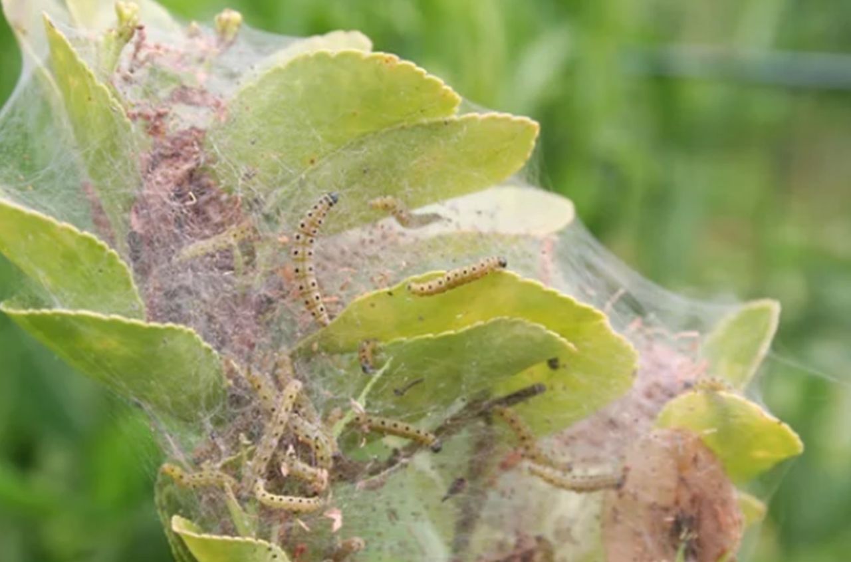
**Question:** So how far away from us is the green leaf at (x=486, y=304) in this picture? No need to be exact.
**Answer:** Depth: 253 millimetres.

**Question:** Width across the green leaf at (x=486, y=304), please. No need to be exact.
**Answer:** Roughly 15 millimetres.

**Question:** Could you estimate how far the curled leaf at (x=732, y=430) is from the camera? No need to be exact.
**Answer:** The curled leaf at (x=732, y=430) sits about 271 millimetres away.

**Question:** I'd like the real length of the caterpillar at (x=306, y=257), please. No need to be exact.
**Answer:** I'd put the caterpillar at (x=306, y=257) at 15 millimetres.

